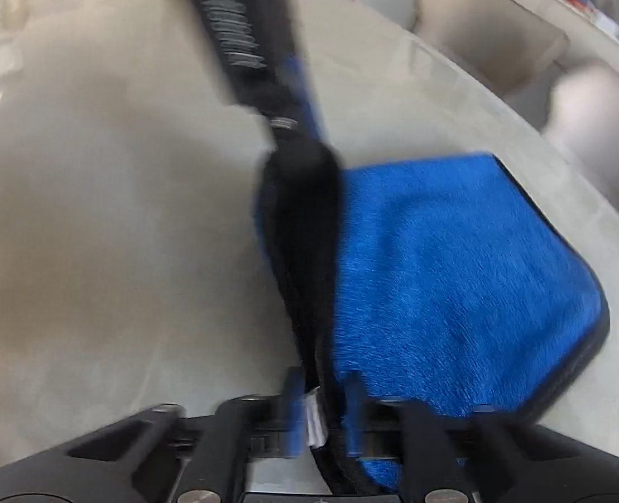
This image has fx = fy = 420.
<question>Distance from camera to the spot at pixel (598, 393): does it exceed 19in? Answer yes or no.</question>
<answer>no</answer>
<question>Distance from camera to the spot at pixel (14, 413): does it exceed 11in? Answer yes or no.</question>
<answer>no</answer>
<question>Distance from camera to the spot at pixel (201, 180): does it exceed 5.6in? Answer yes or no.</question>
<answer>yes</answer>
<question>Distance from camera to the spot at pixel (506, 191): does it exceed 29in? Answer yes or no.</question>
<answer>no</answer>
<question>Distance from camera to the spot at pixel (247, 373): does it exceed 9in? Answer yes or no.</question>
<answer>no</answer>
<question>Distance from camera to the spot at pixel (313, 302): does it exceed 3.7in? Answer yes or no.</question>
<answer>yes</answer>
